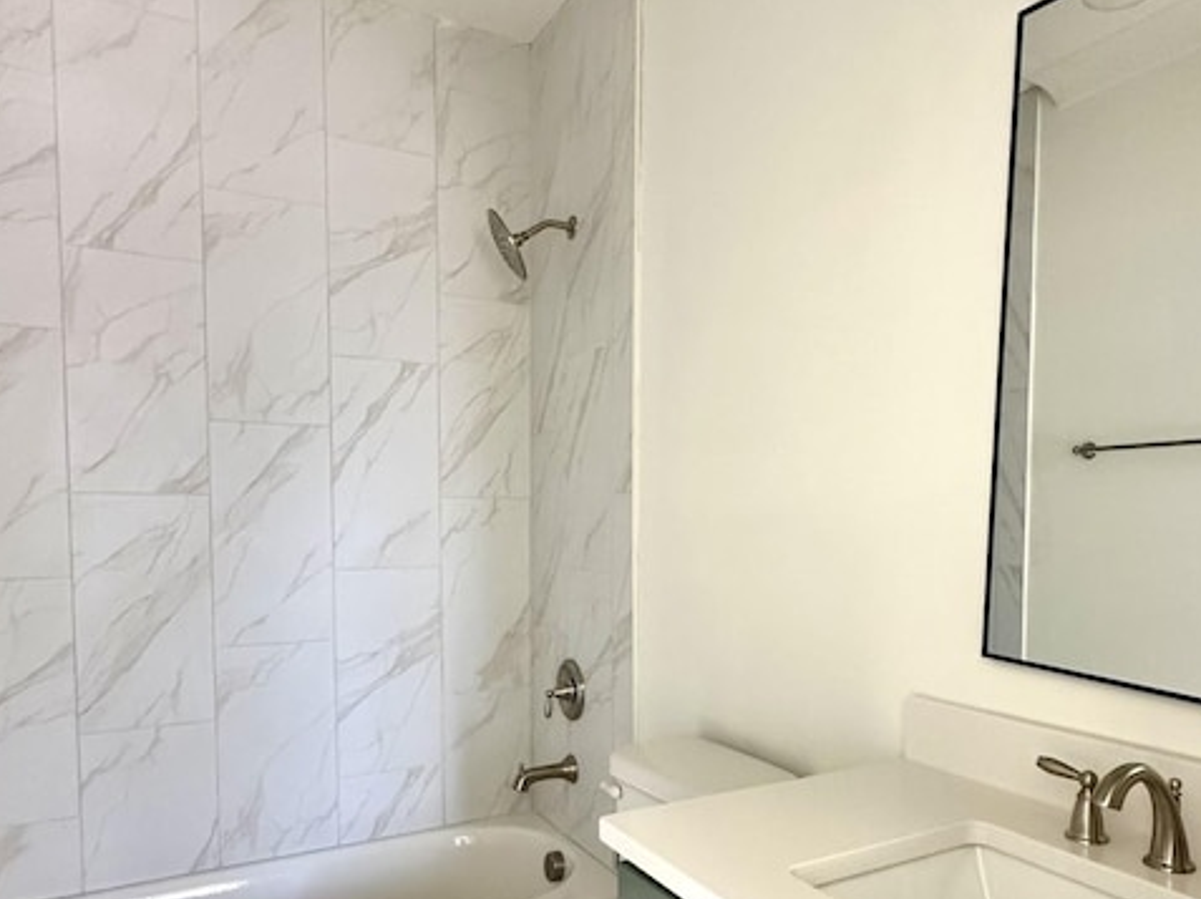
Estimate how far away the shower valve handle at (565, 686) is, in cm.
243.9
